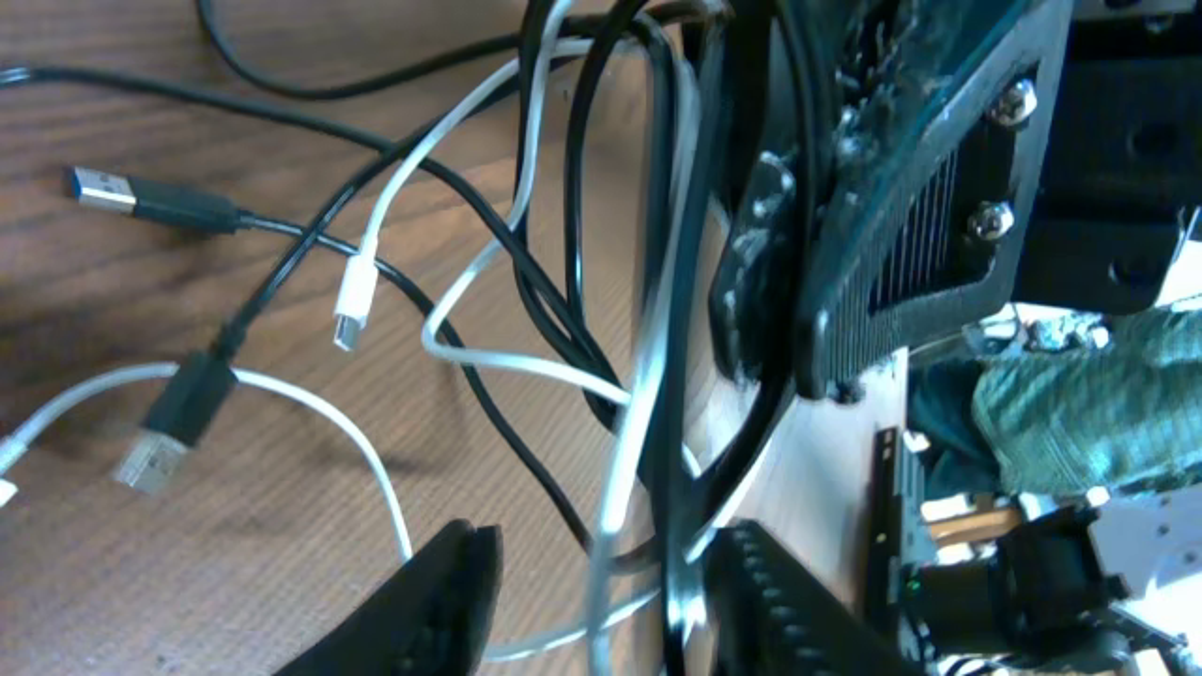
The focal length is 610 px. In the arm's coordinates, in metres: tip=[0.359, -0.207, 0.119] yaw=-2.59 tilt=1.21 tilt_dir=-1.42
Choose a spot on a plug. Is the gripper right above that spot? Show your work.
Plug: pixel (184, 406)
Going straight down, the gripper lands at: (265, 629)
Gap right in the picture ≈ -0.043 m
Gap up in the picture ≈ 0.046 m
Picture right, in the arm's axes = (cos(yaw), sin(yaw)) = (cos(-2.59), sin(-2.59)) = (-0.852, -0.524)
Picture up, in the arm's axes = (-sin(yaw), cos(yaw)) = (0.524, -0.852)
Move = gap right × picture right + gap up × picture up = -0.043 × (-0.852, -0.524) + 0.046 × (0.524, -0.852) = (0.061, -0.017) m
Goal = tip + move = (0.359, -0.207) + (0.061, -0.017) = (0.420, -0.224) m
Length of the move = √(0.061² + (-0.017)²) = 0.063 m
Lined up (within 0.02 m)? 0.063 ≥ 0.02, so no
